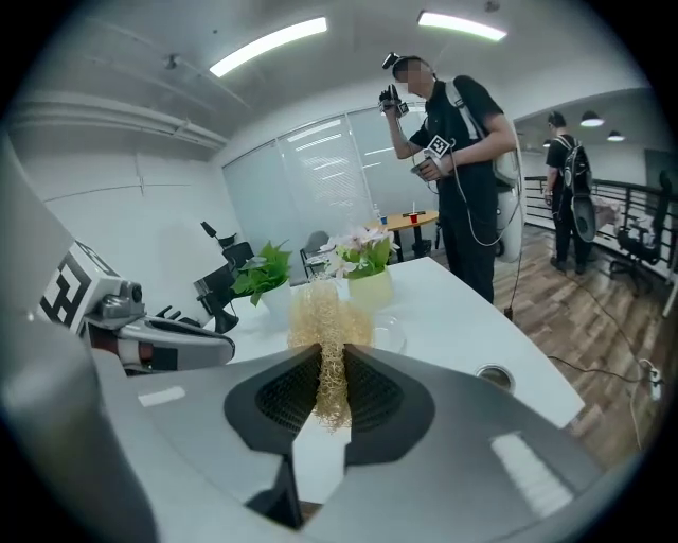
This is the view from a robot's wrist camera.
Q: What is the depth value of point (x=329, y=177)? Answer in mm. No need to be exact. Format: JSON
A: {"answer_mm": 2110}
Q: What is the depth value of point (x=285, y=387)? Answer in mm. No need to be exact. Format: JSON
A: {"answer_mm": 63}
Q: What is the depth value of point (x=373, y=193)? Answer in mm. No need to be exact. Format: JSON
A: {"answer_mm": 2123}
